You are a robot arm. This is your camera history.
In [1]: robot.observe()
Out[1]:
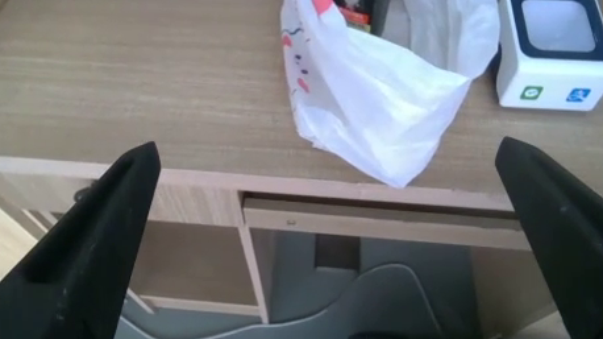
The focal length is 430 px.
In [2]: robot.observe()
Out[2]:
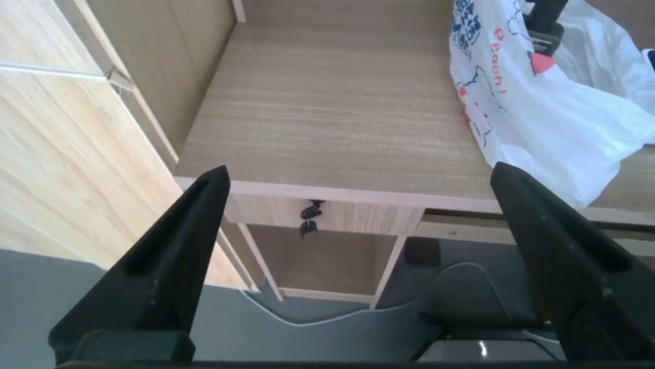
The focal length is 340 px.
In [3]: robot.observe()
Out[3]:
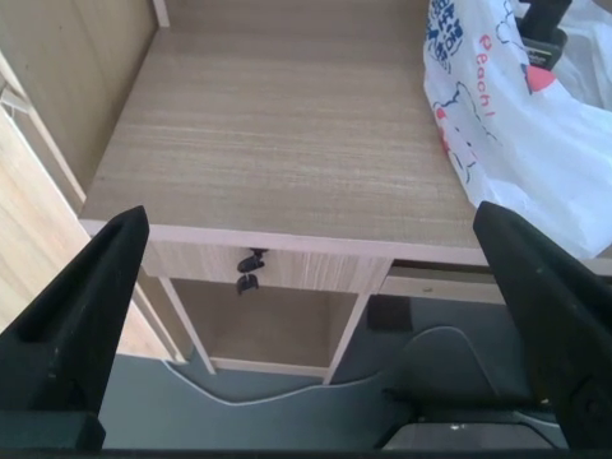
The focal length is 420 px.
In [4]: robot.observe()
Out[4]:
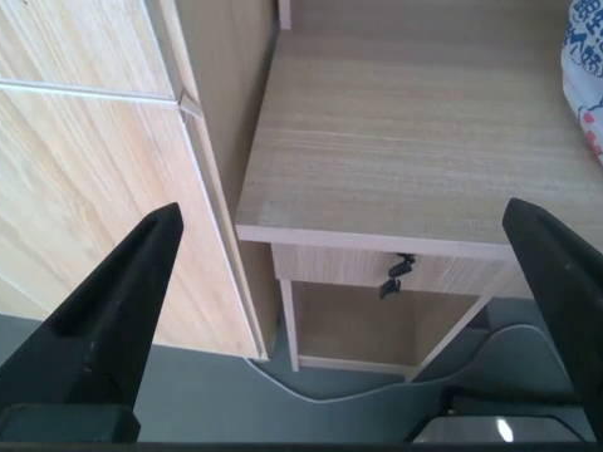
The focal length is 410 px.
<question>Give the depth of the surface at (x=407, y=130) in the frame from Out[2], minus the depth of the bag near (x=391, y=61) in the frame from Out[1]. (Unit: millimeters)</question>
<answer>129 millimeters.</answer>
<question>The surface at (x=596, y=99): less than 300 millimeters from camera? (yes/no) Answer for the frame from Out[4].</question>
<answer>No.</answer>
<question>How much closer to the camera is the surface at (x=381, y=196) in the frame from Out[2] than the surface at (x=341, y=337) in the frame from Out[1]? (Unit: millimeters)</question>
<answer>555 millimeters.</answer>
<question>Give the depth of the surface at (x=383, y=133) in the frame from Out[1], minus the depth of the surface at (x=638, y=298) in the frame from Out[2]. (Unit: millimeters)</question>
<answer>246 millimeters.</answer>
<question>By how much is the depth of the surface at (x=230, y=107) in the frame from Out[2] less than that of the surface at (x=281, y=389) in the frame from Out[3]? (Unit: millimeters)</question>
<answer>491 millimeters.</answer>
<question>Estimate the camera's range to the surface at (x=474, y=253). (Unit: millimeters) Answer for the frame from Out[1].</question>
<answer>1023 millimeters.</answer>
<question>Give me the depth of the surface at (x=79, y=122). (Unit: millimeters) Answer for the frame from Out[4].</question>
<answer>342 millimeters.</answer>
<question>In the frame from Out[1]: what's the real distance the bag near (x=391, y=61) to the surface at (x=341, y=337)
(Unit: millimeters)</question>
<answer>772 millimeters.</answer>
